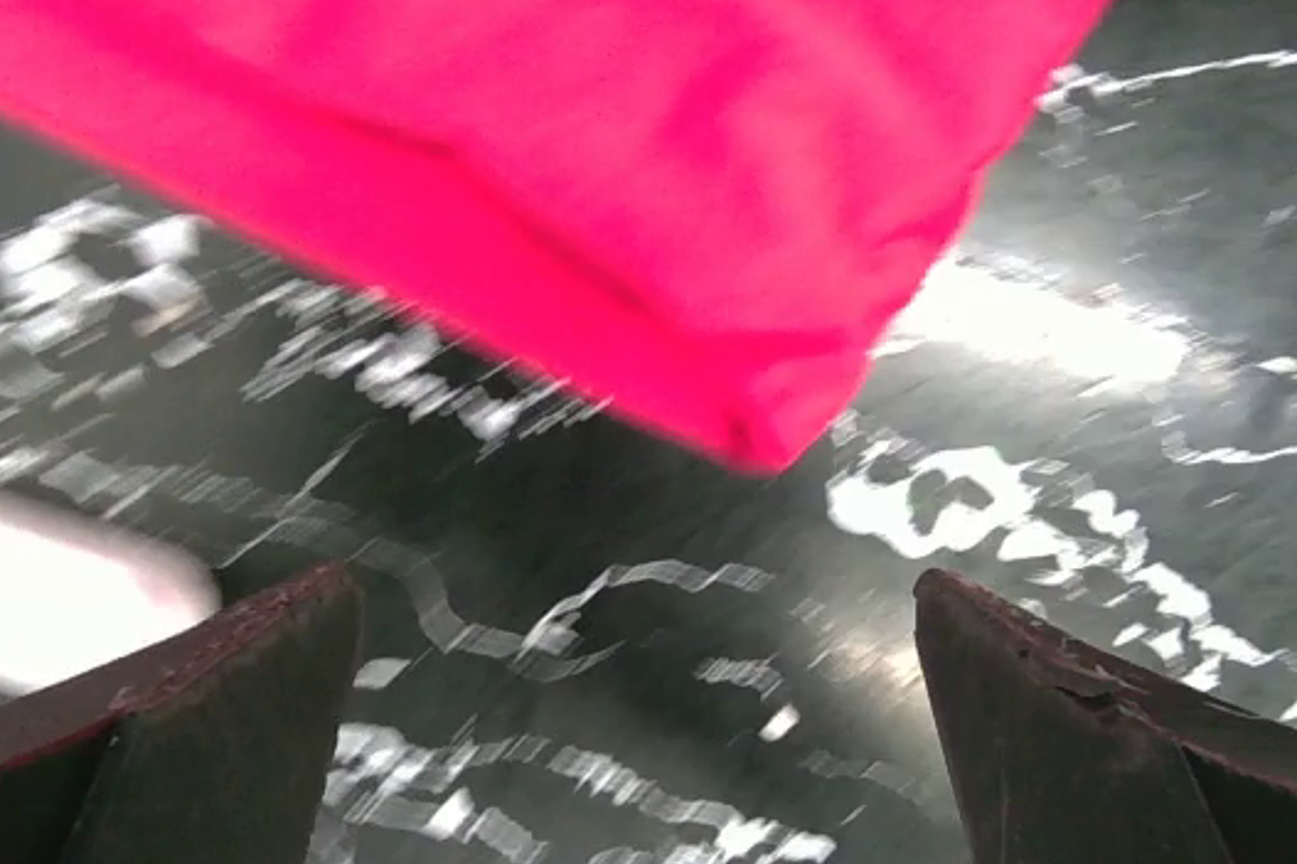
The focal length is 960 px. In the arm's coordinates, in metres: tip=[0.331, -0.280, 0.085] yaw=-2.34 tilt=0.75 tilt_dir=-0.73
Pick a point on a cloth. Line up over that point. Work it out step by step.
Cloth: pixel (658, 129)
Going straight down, the gripper lands at: (654, 516)
Offset right in the picture ≈ 0.001 m
Offset up in the picture ≈ 0.080 m
Picture right, in the arm's axes = (cos(yaw), sin(yaw)) = (cos(-2.34), sin(-2.34)) = (-0.696, -0.718)
Picture up, in the arm's axes = (-sin(yaw), cos(yaw)) = (0.718, -0.696)
Move = offset right × picture right + offset up × picture up = 0.001 × (-0.696, -0.718) + 0.080 × (0.718, -0.696) = (0.057, -0.056) m
New position = tip + move = (0.331, -0.280) + (0.057, -0.056) = (0.388, -0.336) m
Distance to move = √(0.057² + (-0.056)²) = 0.080 m
Lined up to begin with (within 0.02 m)? 0.080 ≥ 0.02, so no
